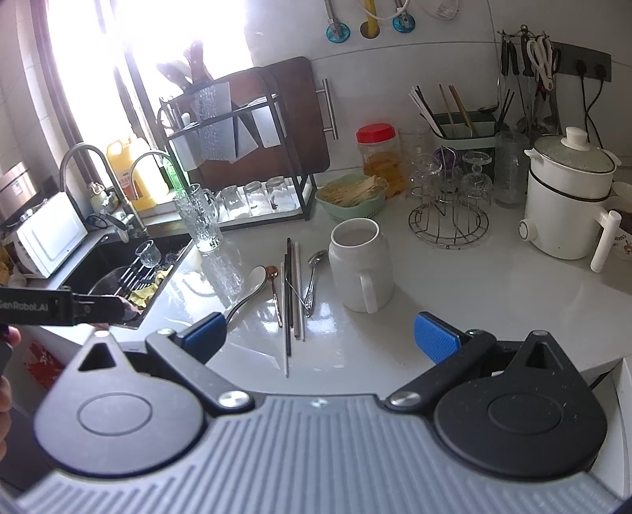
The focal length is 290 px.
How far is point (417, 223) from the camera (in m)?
0.576
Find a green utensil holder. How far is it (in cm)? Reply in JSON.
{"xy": [464, 129], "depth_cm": 56.5}
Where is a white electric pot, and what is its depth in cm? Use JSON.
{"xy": [565, 202], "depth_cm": 33.1}
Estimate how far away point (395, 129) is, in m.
0.666
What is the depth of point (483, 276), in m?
0.419
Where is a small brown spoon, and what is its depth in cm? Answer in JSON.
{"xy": [273, 289], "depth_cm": 51.7}
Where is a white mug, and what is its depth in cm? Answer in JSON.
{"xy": [362, 263], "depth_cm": 37.2}
